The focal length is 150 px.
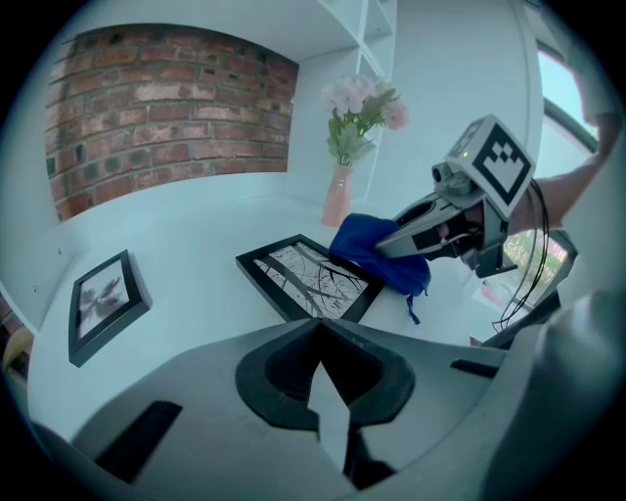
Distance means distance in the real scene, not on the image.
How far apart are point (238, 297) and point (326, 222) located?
0.789 ft

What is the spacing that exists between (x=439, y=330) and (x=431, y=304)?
4.0 centimetres

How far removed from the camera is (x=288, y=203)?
0.438 m

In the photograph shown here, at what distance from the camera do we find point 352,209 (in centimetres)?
48.8

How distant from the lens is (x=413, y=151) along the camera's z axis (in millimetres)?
494

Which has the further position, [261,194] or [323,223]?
[261,194]

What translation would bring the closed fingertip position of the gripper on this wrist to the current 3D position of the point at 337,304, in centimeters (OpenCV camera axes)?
(1.4, 0.2, 2.8)

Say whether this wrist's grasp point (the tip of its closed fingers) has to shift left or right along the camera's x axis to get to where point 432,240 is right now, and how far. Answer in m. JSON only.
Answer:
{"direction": "right", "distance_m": 0.108}

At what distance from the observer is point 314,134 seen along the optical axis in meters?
0.389

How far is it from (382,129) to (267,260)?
690 mm

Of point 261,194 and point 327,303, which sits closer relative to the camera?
point 327,303

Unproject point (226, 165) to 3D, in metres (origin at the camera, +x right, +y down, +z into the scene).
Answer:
(-0.293, -0.273, 0.403)

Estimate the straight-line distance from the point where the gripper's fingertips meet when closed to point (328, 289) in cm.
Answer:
4.6

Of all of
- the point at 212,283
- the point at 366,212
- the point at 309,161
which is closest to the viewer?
the point at 212,283

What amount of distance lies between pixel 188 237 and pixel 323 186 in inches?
15.36

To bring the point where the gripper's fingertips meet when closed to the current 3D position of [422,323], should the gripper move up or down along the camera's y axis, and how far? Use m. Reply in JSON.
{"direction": "down", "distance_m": 0.032}

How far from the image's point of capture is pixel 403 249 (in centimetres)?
14.7

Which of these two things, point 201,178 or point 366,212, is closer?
point 201,178

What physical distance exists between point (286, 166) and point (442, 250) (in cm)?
64.0

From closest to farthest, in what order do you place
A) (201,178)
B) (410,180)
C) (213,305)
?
(213,305), (201,178), (410,180)

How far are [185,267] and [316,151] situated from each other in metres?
0.450

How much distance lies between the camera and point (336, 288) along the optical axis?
158mm

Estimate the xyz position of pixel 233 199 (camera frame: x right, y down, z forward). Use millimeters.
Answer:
(-251, -152, 403)

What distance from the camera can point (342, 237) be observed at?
7.42 inches

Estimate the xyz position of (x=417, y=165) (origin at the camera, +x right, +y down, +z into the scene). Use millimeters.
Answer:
(435, -358, 511)

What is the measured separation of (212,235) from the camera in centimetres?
22.9

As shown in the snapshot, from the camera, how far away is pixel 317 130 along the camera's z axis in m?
0.377
